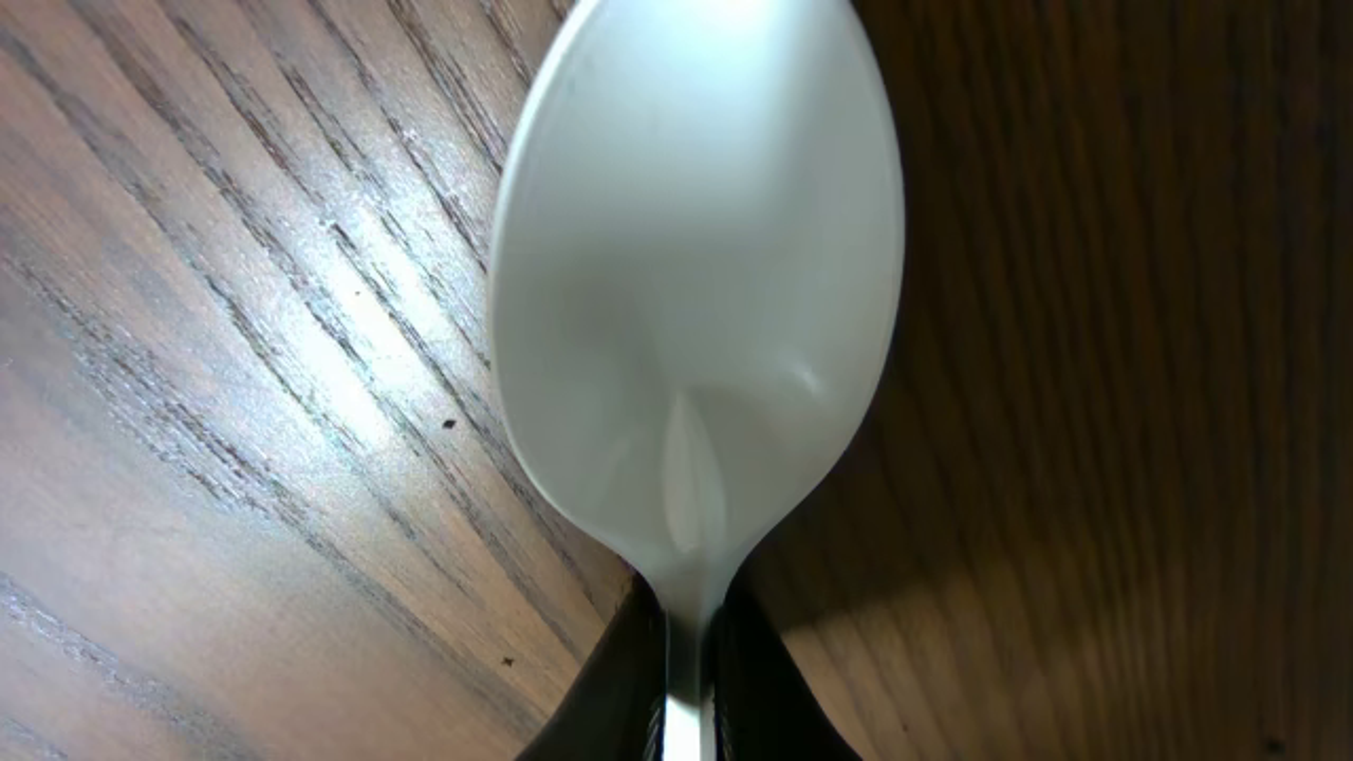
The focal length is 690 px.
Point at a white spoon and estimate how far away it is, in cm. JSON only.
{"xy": [698, 225], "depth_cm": 6.8}
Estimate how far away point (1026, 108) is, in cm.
6.5
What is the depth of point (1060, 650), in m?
0.10
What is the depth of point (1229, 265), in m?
0.07
